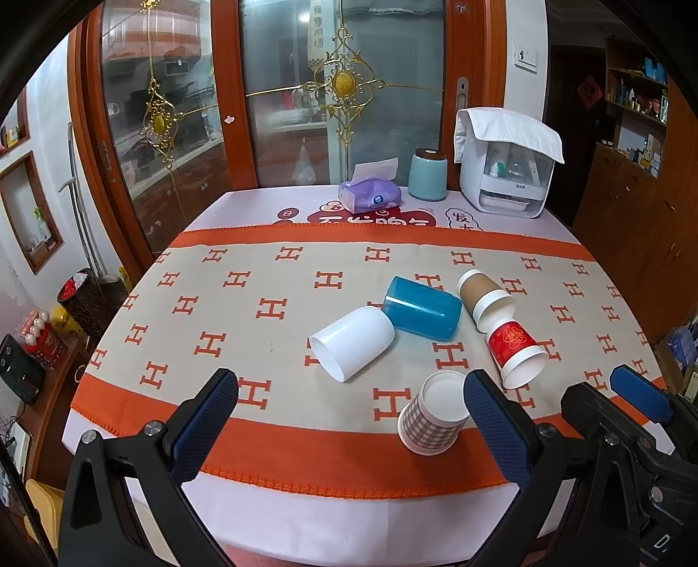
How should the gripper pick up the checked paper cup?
Grip it gently around the sides so the paper doesn't crush.
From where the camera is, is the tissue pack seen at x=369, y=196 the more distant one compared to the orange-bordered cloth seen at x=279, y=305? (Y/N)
Y.
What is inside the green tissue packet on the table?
The tissue packet is purple, not green.
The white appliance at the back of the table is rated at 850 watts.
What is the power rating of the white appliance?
The white appliance is rated at 850 watts.
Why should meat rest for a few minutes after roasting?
Resting helps the meat keep its juices when it's cut.
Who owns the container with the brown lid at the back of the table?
Can't tell from the photo.
